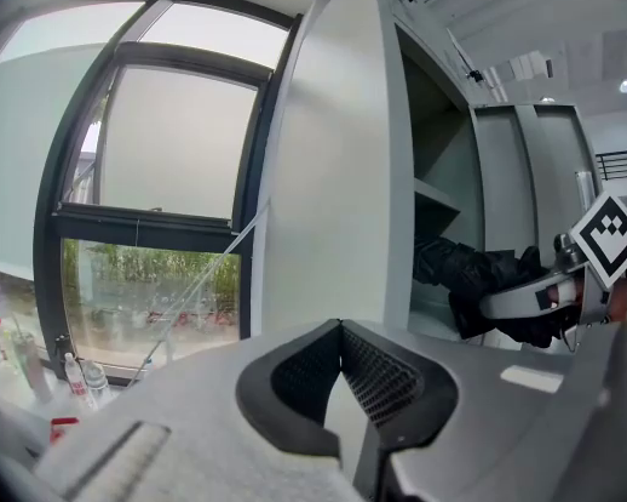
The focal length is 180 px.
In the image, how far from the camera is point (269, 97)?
27.47 inches

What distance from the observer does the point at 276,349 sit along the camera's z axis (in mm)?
78

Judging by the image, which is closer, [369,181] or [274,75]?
[369,181]

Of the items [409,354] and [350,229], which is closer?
[409,354]

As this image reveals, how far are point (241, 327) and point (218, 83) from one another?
1.141m

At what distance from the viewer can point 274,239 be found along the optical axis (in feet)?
1.275

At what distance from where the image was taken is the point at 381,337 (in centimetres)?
8.3

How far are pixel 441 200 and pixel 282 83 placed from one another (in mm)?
930

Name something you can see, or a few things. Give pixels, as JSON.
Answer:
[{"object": "umbrella", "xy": [473, 275]}]

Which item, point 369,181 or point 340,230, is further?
point 340,230

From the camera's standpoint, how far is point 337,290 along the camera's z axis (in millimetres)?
165

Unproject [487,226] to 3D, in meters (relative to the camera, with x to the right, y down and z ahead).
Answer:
(0.307, -0.038, 0.238)

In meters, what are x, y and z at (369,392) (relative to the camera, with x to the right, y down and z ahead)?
(0.026, 0.074, 0.080)

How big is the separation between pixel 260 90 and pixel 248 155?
0.379m

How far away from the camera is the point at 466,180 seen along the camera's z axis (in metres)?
0.275

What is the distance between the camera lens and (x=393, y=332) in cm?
8.8

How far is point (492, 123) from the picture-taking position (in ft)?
0.683

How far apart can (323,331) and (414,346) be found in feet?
0.155
